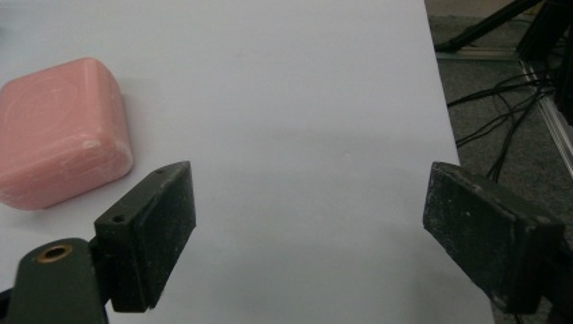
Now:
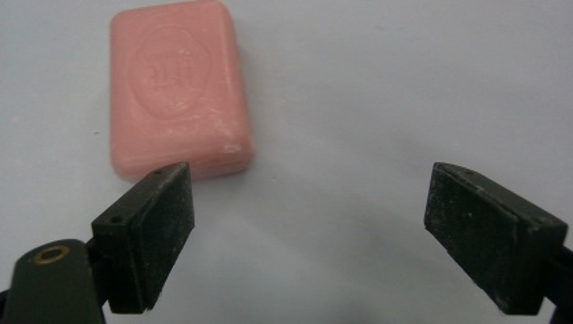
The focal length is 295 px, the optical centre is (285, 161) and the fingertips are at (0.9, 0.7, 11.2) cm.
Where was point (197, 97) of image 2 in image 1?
[63, 116]
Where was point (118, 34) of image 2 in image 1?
[5, 93]
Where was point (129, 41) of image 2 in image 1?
[12, 95]
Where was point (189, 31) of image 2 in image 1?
[64, 78]
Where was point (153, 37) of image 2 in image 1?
[33, 88]
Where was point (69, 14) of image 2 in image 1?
out of view
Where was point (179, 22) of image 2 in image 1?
[56, 74]
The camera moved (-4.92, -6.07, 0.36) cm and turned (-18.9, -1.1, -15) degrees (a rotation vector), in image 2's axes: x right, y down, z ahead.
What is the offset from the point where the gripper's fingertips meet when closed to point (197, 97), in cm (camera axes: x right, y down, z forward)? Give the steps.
Same point in image 1: (63, 116)
Lens distortion: small
Without the rotation = (63, 116) rotated by (18.9, 1.1, 15) degrees = (74, -57)
Parallax in y = -57 - 97 = -154 px
Pixels from centre = -57 - 161 = -218 px
Depth = (focal length · move down - pixels from centre · move ahead) / parallax = (295 · (-6.07) - (-218) · 0.36) / (-154) = (-1790.65 - (-78.48)) / (-154) = -1712.17 / (-154) = 11.1 cm
Right of the camera = (x - centre x) · depth / focal length = (197 - 285) · 11.1 / 295 = -3.3 cm
Down from the camera = (y - centre y) · depth / focal length = (97 - 161) · 11.1 / 295 = -2.4 cm
Offset = (right, down, depth) - fingertips = (-3.3, -2.4, 11.1) - (0.9, 0.7, 11.2) = (-4.2, -3.1, -0.1) cm
Is that point where the fingertips would close? no
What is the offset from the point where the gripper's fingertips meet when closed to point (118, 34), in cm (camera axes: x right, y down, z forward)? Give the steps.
Same point in image 1: (5, 93)
Lens distortion: small
Without the rotation = (5, 93) rotated by (18.9, 1.1, 15) degrees = (8, -107)
Parallax in y = -107 - 34 = -141 px
Pixels from centre = -107 - 161 = -268 px
Depth = (focal length · move down - pixels from centre · move ahead) / parallax = (295 · (-6.07) - (-268) · 0.36) / (-141) = (-1790.65 - (-96.48)) / (-141) = -1694.17 / (-141) = 12.0 cm
Right of the camera = (x - centre x) · depth / focal length = (118 - 285) · 12.0 / 295 = -6.8 cm
Down from the camera = (y - centre y) · depth / focal length = (34 - 161) · 12.0 / 295 = -5.2 cm
Offset = (right, down, depth) - fingertips = (-6.8, -5.2, 12.0) - (0.9, 0.7, 11.2) = (-7.7, -5.9, 0.8) cm
Is that point where the fingertips would close? no
